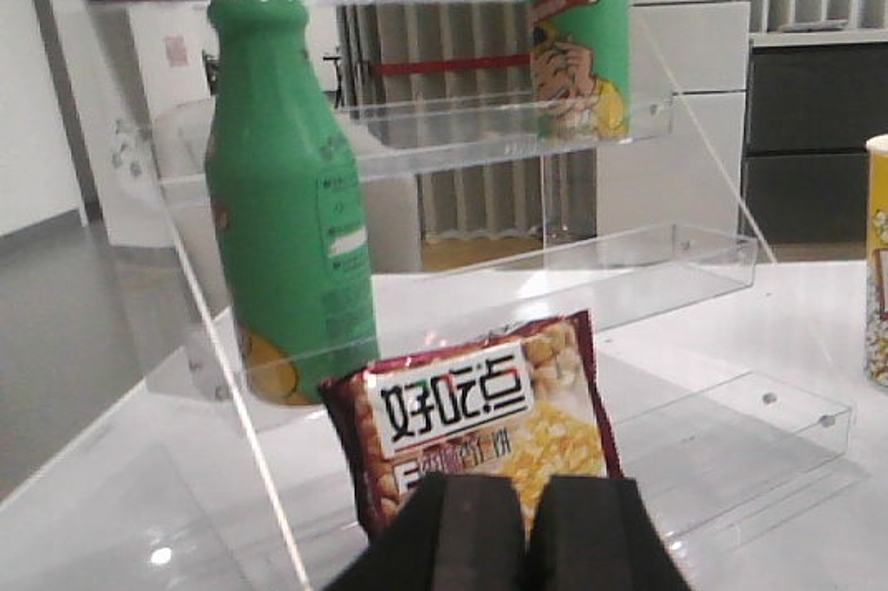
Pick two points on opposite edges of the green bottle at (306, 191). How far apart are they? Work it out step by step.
Actual size ≈ 6.3 cm
Opposite edges: (213, 208), (358, 183)
Size in pixels = √((358 - 213)² + (208 - 183)²) = 147 px
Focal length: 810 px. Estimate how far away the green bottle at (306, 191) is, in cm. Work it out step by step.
Depth = focal length × actual size / size in pixels = 810 × 6.3 / 147 = 34.7 cm
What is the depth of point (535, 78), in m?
0.53
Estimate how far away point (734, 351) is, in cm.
69.1
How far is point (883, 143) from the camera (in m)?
0.58
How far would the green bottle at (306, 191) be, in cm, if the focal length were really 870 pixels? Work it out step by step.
Depth = focal length × actual size / size in pixels = 870 × 6.3 / 147 = 37.3 cm
